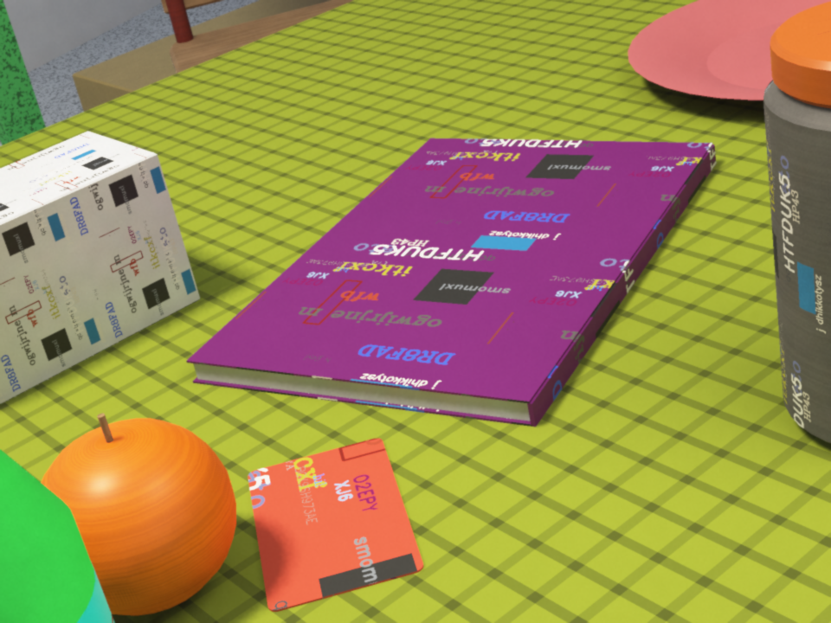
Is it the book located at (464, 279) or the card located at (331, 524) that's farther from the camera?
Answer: book
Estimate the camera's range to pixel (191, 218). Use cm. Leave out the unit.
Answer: 76.2
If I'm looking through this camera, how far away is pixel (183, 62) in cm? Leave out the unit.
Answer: 207.1
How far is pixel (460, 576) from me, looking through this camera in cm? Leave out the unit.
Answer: 44.9
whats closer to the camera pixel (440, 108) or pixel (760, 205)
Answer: pixel (760, 205)
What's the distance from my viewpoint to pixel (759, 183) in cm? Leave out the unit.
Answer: 66.7
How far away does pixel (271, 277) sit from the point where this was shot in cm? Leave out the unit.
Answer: 67.6
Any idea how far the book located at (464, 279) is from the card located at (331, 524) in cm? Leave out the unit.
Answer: 16.3
